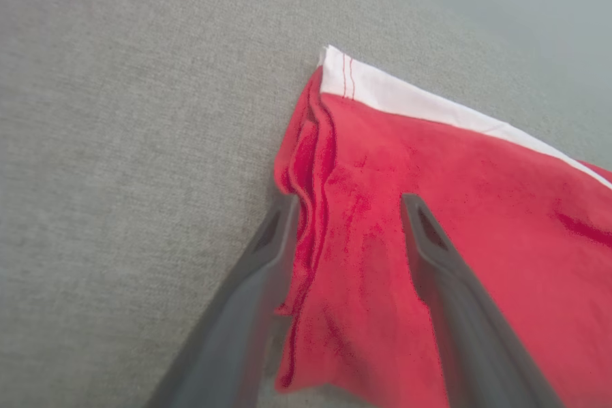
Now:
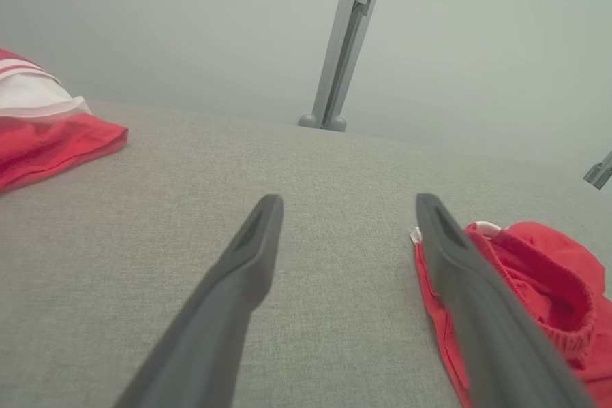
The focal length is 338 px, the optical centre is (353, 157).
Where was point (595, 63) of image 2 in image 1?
out of view
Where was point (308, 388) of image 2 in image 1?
hidden
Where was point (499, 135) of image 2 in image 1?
[580, 75]
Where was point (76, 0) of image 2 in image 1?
out of view
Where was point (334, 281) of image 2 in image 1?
hidden
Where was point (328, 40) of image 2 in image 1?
out of view
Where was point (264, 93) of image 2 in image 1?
out of view
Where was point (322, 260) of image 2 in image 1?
hidden
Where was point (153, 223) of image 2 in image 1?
[261, 22]
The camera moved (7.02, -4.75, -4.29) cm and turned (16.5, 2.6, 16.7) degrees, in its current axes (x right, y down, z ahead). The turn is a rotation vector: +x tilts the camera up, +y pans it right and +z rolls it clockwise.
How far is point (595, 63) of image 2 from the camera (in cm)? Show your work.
Match in image 1: out of view, so can't triangulate
Depth by eye ≈ 84.5 cm
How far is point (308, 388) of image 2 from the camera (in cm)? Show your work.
Match in image 1: hidden, so can't triangulate
Depth by eye ≈ 18.1 cm
